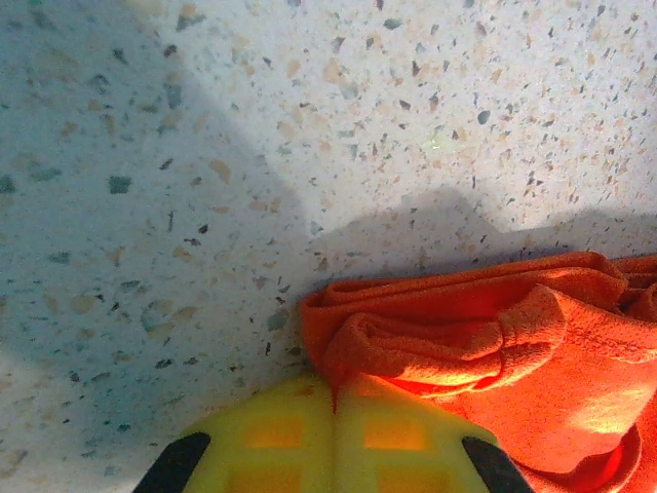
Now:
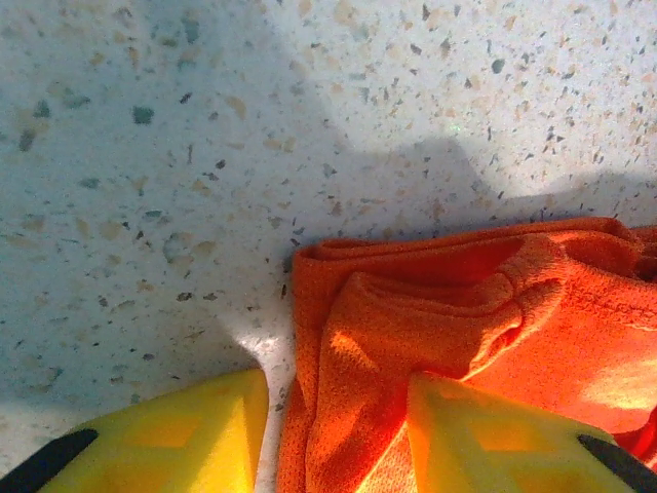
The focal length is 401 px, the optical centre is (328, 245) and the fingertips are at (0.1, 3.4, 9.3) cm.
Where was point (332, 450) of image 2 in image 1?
out of view
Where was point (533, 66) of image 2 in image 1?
[516, 115]
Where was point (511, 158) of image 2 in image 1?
[494, 204]
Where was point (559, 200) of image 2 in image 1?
[537, 240]
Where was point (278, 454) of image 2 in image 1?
out of view
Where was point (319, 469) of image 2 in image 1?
out of view
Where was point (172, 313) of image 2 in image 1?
[151, 381]
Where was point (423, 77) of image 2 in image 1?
[411, 131]
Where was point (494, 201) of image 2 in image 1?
[477, 245]
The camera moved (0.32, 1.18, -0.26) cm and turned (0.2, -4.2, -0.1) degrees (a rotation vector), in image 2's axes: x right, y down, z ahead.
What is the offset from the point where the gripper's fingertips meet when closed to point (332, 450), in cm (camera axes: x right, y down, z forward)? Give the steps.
In image 1: out of view, so can't triangulate
Estimated depth ≈ 9.1 cm
Right of the camera = (x − centre x) × depth ÷ focal length = (332 − 328) × 9.1 ÷ 401 = 0.1 cm
Down from the camera = (y − centre y) × depth ÷ focal length = (450 − 245) × 9.1 ÷ 401 = 4.7 cm
Offset = (right, down, depth) − fingertips = (0.1, 4.7, 9.1) − (0.1, 3.4, 9.3) = (0.0, 1.3, -0.2) cm
If I closed now, would that point be between the fingertips? yes
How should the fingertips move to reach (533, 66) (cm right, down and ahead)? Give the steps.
In image 1: (516, 115)
Lens distortion: small
With the camera's turn undone = (516, 115) rotated by (-0.2, 4.2, 0.1) degrees = (553, 112)
Parallax in y = 112 − 66 = 46 px
Pixels from centre = 112 − 245 = -133 px
Depth = (focal length × move down − pixels from centre × move ahead) ÷ parallax = (401 × 1.18 − (-133) × (-0.26)) ÷ 46 = (473.18 − 34.58) ÷ 46 = 438.6 ÷ 46 = 9.5 cm
Right of the camera = (x − centre x) × depth ÷ focal length = (533 − 328) × 9.5 ÷ 401 = 4.9 cm
Down from the camera = (y − centre y) × depth ÷ focal length = (66 − 245) × 9.5 ÷ 401 = -4.2 cm
Offset = (right, down, depth) − fingertips = (4.9, -4.2, 9.5) − (0.1, 3.4, 9.3) = (4.8, -7.6, 0.2) cm
If I closed now, would that point be between the fingertips? no
